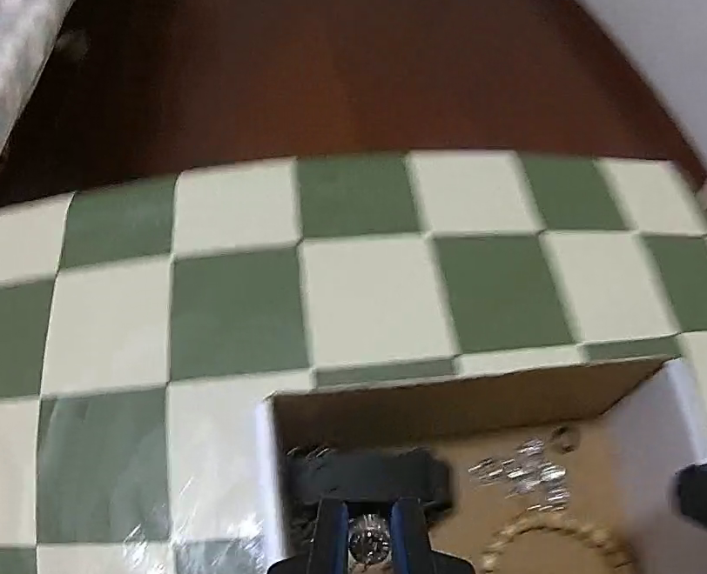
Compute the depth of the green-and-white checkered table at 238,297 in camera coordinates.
28.2 centimeters
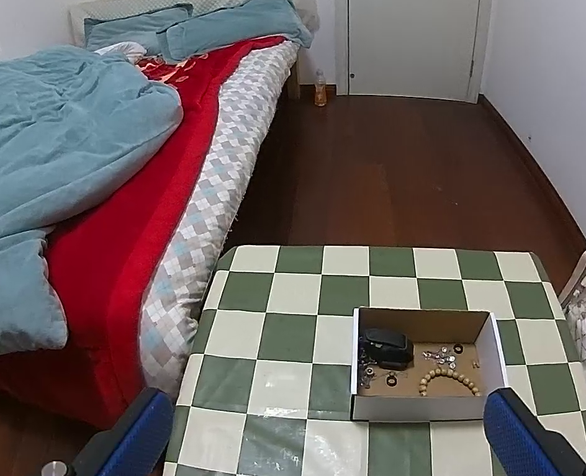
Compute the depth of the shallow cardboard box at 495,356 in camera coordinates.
38.7 centimeters
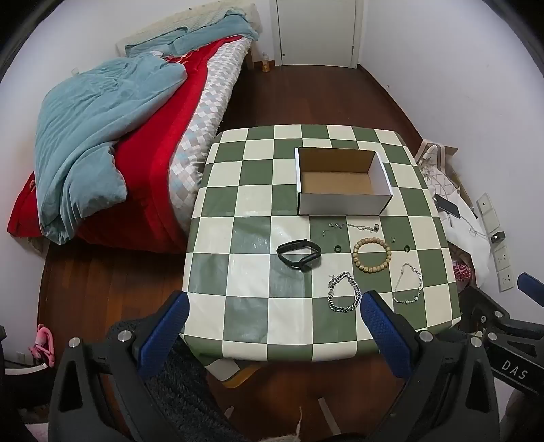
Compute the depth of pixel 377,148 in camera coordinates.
48.0 centimeters
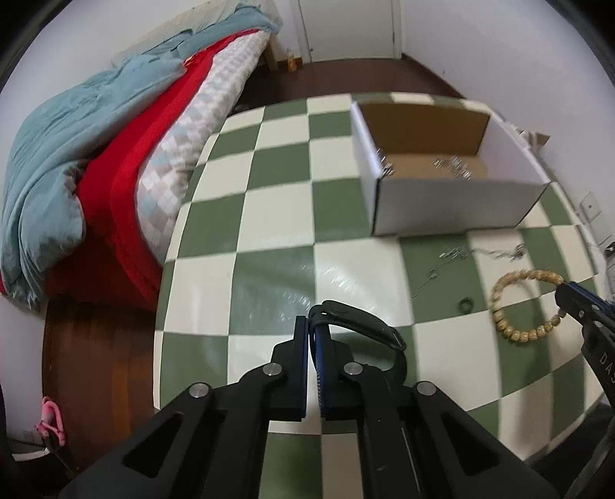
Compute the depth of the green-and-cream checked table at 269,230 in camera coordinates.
22.1 centimeters
